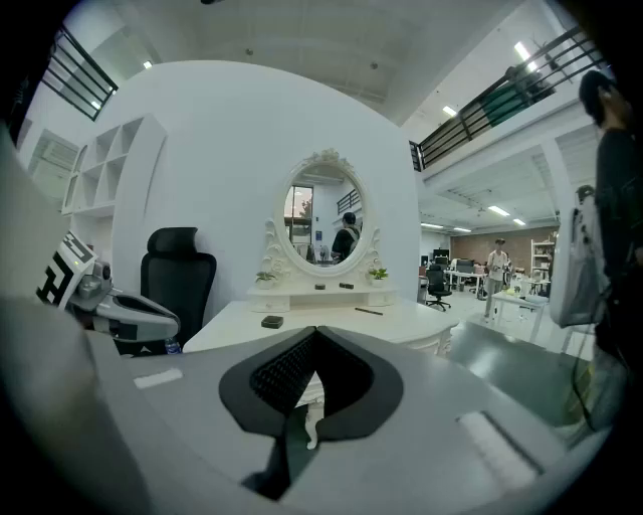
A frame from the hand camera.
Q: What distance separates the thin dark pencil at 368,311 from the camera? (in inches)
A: approx. 25.5 in
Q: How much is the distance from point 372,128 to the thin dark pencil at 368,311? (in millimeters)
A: approx. 1205 mm
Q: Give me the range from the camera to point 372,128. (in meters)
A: approx. 0.884 m
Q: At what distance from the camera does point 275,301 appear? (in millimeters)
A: approx. 613 mm
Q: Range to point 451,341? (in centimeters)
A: approx. 50.6 cm
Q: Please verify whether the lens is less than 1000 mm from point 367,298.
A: yes
